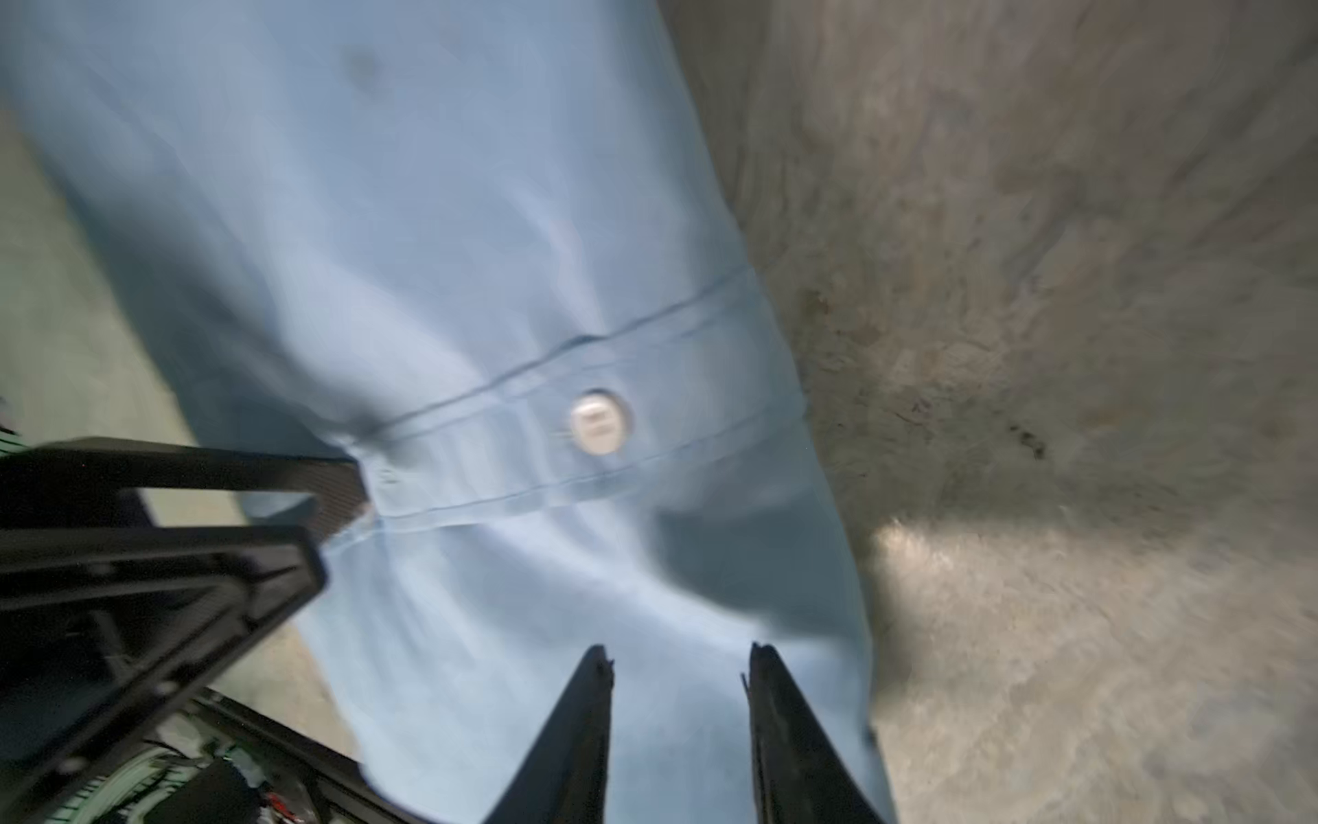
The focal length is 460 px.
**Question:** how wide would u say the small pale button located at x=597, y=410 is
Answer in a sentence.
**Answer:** It measures about 1.3 cm.

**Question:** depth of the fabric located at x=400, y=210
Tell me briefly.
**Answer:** Close to 9.7 cm.

